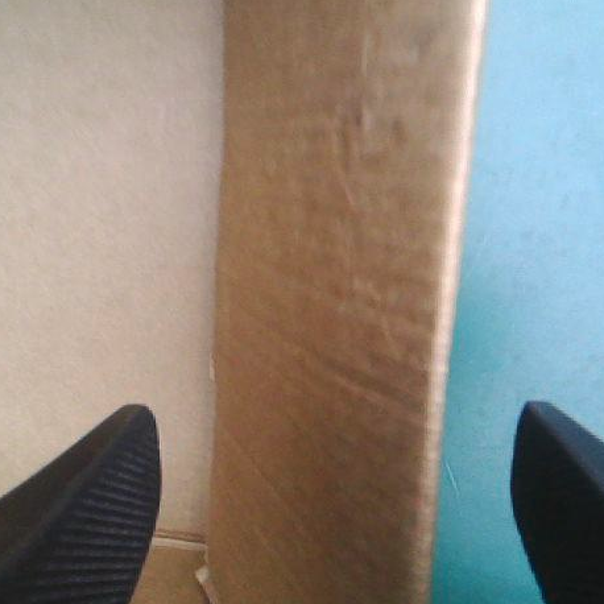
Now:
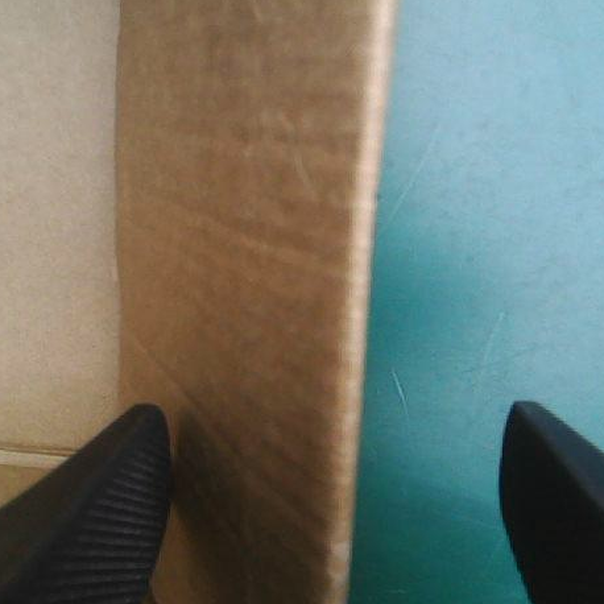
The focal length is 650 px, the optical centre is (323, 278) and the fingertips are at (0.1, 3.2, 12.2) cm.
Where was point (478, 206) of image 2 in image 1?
[523, 309]
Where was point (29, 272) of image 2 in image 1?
[123, 367]
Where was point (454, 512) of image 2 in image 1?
[505, 598]
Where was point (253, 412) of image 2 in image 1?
[344, 522]
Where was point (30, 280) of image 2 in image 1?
[124, 374]
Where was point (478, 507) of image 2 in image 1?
[527, 593]
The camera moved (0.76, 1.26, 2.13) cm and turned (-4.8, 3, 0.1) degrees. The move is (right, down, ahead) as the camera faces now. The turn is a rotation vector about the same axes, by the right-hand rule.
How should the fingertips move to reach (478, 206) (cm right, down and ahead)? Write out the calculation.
In image 1: (523, 309)
Lens distortion: small
Without the rotation = (523, 309) rotated by (4.8, -3, -0.1) degrees = (486, 254)
Parallax in y = 254 - 206 = 48 px
Pixels from centre = 254 - 278 = -24 px
Depth = (focal length · move down - pixels from centre · move ahead) / parallax = (650 · 1.26 - (-24) · 2.13) / 48 = (819 - (-51.12)) / 48 = 870.12 / 48 = 18.1 cm
Right of the camera = (x - centre x) · depth / focal length = (478 - 323) · 18.1 / 650 = 4.3 cm
Down from the camera = (y - centre y) · depth / focal length = (206 - 278) · 18.1 / 650 = -2.0 cm
From the fingertips = (right, down, depth) - fingertips = (4.3, -2.0, 18.1) - (0.1, 3.2, 12.2) = (4.2, -5.2, 5.9) cm
Between the fingers? no
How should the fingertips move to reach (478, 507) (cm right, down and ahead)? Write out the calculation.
In image 1: (527, 593)
Lens distortion: small, but the point shifts too little to triangulate reliably
Depth by eye ≈ 19.4 cm
Right of the camera = (x - centre x) · depth / focal length = (478 - 323) · 19.4 / 650 = 4.6 cm
Down from the camera = (y - centre y) · depth / focal length = (507 - 278) · 19.4 / 650 = 6.8 cm
From the fingertips = (right, down, depth) - fingertips = (4.6, 6.8, 19.4) - (0.1, 3.2, 12.2) = (4.5, 3.6, 7.2) cm
Between the fingers? no
